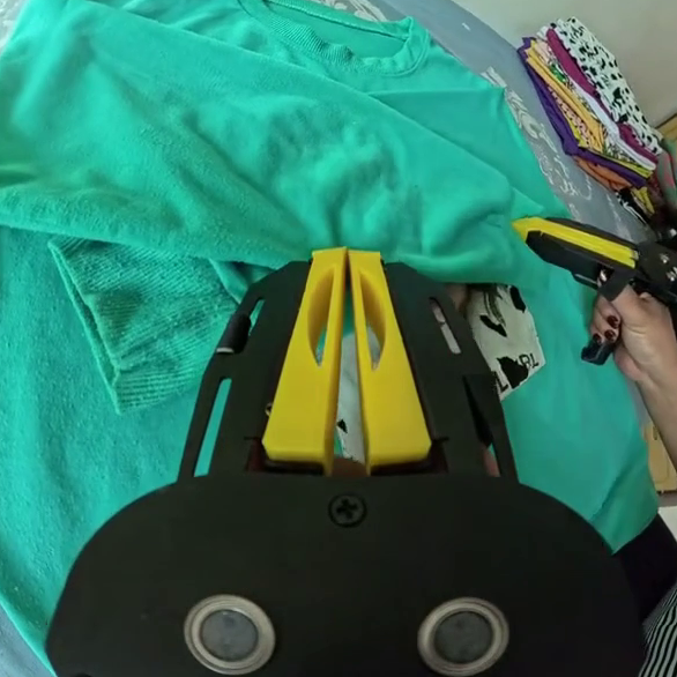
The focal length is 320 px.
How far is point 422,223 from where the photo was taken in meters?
0.247

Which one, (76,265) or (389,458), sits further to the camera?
(76,265)

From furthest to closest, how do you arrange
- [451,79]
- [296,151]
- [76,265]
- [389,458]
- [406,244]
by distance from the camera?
1. [451,79]
2. [406,244]
3. [296,151]
4. [76,265]
5. [389,458]

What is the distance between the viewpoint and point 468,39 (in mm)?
459

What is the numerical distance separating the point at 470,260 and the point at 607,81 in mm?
749

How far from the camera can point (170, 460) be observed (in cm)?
15.4

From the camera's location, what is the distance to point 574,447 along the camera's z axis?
1.039ft

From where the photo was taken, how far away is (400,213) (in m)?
0.237

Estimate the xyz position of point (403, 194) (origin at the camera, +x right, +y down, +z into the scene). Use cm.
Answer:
(5.4, -11.6, 24.4)

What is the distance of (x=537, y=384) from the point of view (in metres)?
0.298

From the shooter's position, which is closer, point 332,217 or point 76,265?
point 76,265

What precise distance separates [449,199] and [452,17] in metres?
0.633

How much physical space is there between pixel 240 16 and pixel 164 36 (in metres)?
0.112

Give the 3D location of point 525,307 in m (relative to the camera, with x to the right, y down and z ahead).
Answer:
(0.196, -0.025, 0.309)

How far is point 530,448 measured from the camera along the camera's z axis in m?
0.280

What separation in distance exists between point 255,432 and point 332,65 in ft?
1.124

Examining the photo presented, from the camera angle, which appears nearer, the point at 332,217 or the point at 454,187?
the point at 332,217

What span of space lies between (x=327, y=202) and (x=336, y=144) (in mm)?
59

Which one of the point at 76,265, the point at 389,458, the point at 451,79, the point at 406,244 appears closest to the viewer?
the point at 389,458

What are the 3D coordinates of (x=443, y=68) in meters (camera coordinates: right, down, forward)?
(0.154, -0.381, 0.343)

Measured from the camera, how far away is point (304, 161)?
8.00 inches

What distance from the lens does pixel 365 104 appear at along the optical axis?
9.16 inches

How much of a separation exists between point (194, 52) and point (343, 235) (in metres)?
0.191
